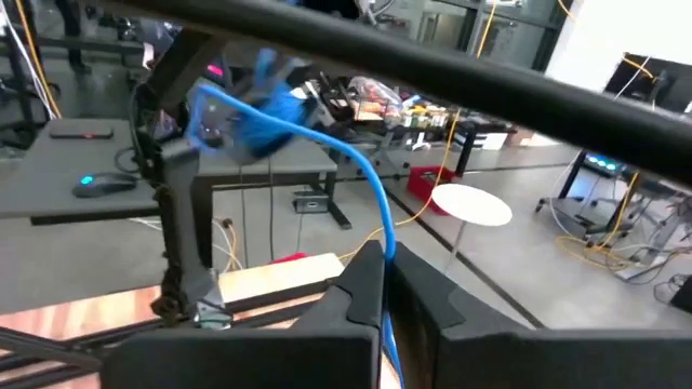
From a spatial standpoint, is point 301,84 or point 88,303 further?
point 88,303

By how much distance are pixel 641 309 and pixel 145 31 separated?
3085 mm

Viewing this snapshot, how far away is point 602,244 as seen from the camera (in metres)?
2.822

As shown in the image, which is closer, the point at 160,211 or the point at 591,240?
the point at 160,211

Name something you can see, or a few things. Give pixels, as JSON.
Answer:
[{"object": "spool", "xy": [283, 107]}, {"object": "short stretch", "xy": [390, 344]}, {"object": "blue cord", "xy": [375, 179]}]

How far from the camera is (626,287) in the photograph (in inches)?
96.83

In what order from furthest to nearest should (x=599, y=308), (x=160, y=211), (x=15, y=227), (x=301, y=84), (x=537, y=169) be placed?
(x=537, y=169)
(x=599, y=308)
(x=15, y=227)
(x=160, y=211)
(x=301, y=84)

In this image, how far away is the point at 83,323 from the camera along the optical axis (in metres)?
0.672

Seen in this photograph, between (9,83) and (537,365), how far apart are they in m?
3.629

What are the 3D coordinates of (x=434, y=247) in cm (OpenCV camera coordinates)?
(58.3, 37.7, 249.9)

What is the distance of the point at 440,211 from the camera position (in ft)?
9.903

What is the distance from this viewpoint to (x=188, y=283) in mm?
607

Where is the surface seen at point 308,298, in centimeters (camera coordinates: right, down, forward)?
(-10.3, 24.4, 82.1)

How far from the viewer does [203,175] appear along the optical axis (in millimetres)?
854

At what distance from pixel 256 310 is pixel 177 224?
0.302 m

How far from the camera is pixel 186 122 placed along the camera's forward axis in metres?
0.522

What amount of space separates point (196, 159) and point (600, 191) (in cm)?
387.2

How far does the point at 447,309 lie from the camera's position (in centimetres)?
6.3
